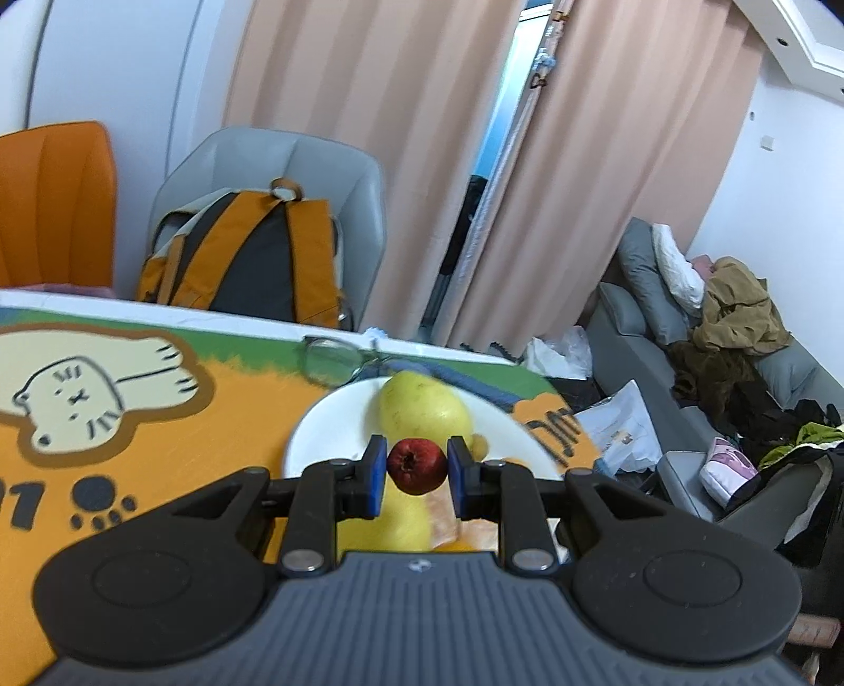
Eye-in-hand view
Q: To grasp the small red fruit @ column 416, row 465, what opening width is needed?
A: ~2.0 cm
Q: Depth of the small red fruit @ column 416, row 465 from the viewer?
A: ~12.8 cm
